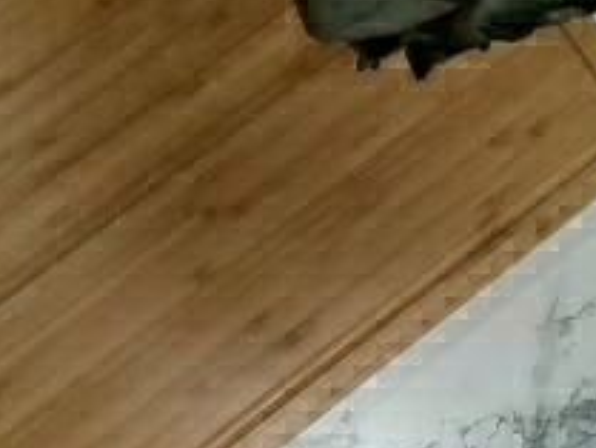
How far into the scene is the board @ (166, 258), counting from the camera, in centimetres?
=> around 42.7 cm
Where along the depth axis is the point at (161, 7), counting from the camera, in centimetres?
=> around 45.3 cm
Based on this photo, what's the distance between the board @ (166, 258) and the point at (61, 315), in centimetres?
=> around 5.8 cm
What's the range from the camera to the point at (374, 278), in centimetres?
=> around 42.8 cm
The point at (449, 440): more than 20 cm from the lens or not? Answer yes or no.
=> yes
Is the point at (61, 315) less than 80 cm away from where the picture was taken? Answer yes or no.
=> yes
